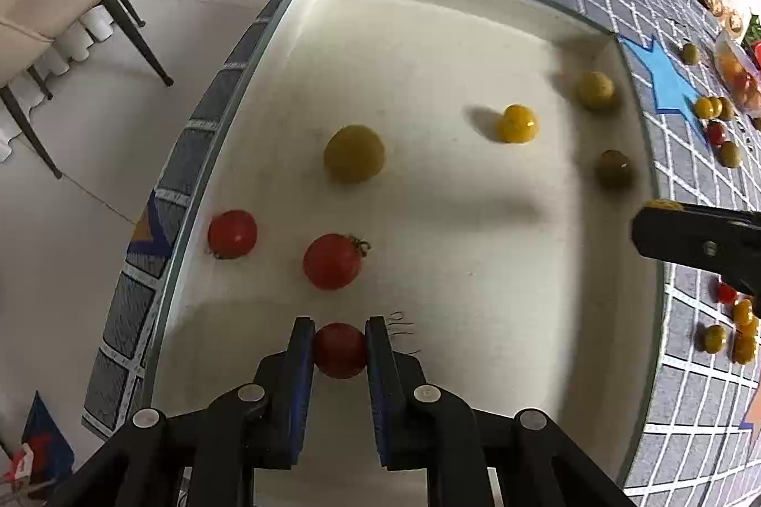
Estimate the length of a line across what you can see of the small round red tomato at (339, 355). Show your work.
Physical span ≈ 2.0 cm
Edge pixels: (339, 322), (339, 379)
Span in pixels = 379 - 322 = 57 px
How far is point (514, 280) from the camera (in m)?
0.14
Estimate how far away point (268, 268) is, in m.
0.14
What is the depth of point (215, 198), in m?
0.13
